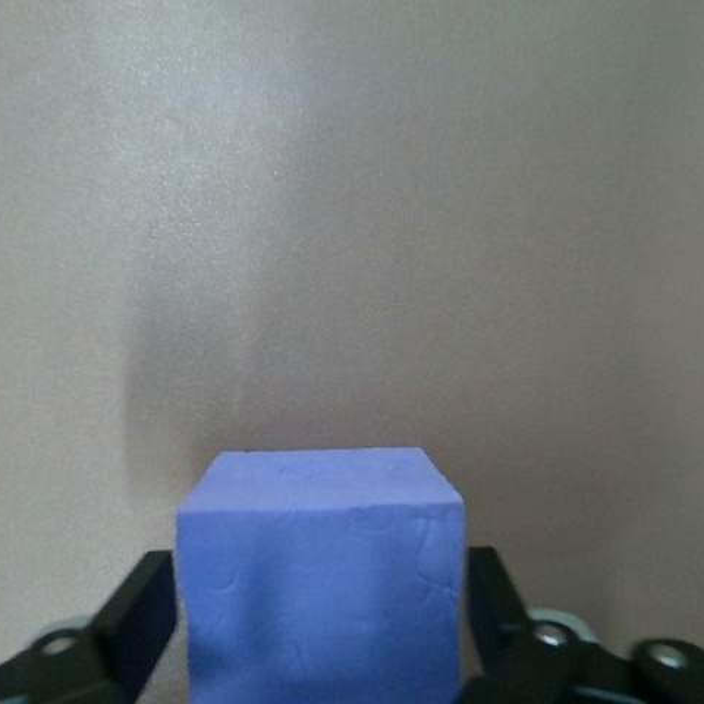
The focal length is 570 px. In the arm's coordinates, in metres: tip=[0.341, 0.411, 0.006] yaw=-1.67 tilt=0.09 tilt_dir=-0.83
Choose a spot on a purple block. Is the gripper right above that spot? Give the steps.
Purple block: at (321, 556)
Going straight down, the gripper lands at: (322, 560)
Error right in the picture ≈ 0.000 m
Error up in the picture ≈ 0.018 m
Picture right, in the arm's axes = (cos(yaw), sin(yaw)) = (cos(-1.67), sin(-1.67)) = (-0.099, -0.995)
Picture up, in the arm's axes = (-sin(yaw), cos(yaw)) = (0.995, -0.099)
Move = error right × picture right + error up × picture up = 0.000 × (-0.099, -0.995) + 0.018 × (0.995, -0.099) = (0.018, -0.002) m
Target = tip + move = (0.341, 0.411) + (0.018, -0.002) = (0.359, 0.409) m
Distance to move = √(0.018² + (-0.002)²) = 0.018 m
Lined up (within 0.02 m)? 0.018 < 0.02, so yes
